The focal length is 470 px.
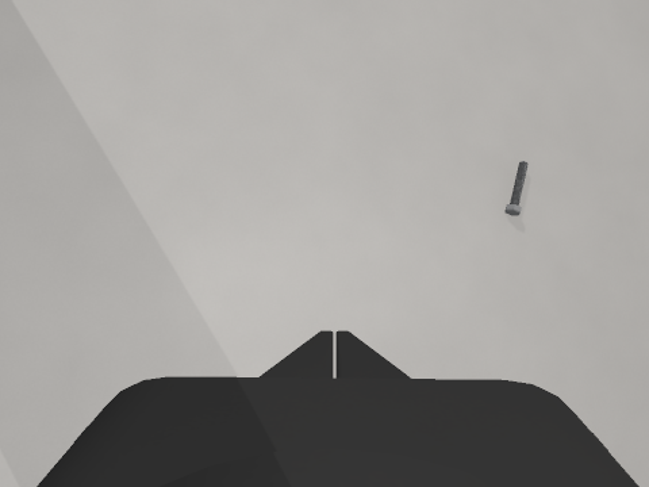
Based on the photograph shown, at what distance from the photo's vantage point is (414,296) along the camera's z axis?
19.5 centimetres

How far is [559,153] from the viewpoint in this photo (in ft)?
0.747

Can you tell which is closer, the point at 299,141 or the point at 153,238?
the point at 153,238

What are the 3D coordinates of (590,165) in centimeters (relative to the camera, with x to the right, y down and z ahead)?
(13.0, -3.8, 23.2)

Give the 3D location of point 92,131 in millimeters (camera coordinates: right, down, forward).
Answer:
(-86, -41, 171)

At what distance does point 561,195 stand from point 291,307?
14.1cm

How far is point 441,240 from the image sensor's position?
0.666ft

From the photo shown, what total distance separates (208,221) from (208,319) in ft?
0.122

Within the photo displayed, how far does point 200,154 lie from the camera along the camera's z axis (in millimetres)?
181

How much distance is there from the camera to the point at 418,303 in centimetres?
19.5

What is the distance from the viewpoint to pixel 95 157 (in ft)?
0.558

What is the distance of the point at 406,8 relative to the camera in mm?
218

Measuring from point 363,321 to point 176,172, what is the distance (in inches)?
3.67

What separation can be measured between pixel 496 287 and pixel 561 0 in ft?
0.515

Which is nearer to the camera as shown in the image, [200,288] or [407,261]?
[200,288]

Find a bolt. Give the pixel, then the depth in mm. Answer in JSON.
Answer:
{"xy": [517, 190], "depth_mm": 212}

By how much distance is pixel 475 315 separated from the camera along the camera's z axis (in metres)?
0.202
